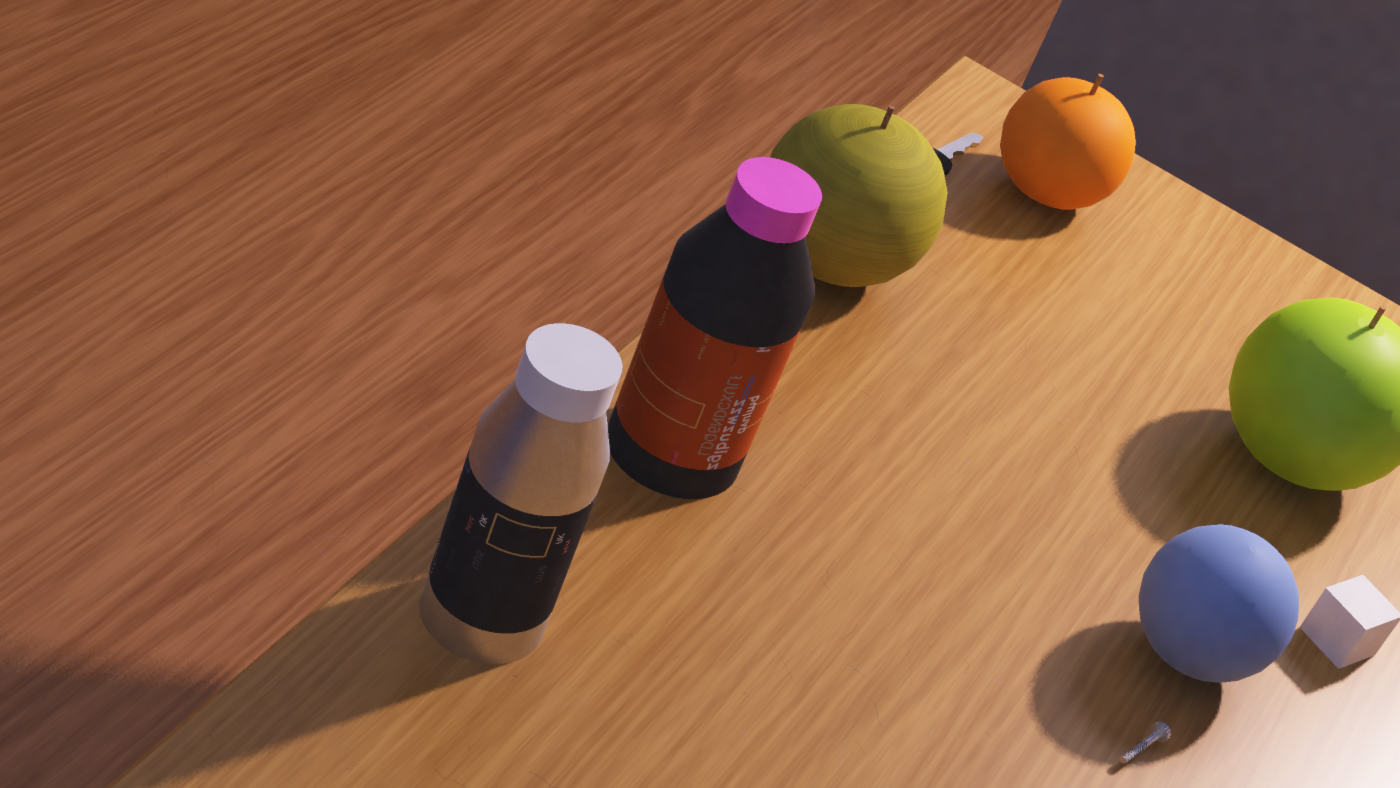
How much is the distance from the cube at 1350,621 to pixel 1322,486? No need to be exact. Use a full sentence. -> Measured point to point, the cube at 1350,621 and pixel 1322,486 are 82mm apart.
As seen in the photo, which lies farther from the camera: pixel 509,254 or the bottle at 718,335? Use a full sentence. -> Of the pair pixel 509,254 and the bottle at 718,335, the one farther out is pixel 509,254.
Tell me how far into the scene pixel 540,502 sits, measured from the camera. No need to be exact. Use a full sentence. -> The distance between the camera and pixel 540,502 comes out to 725mm.
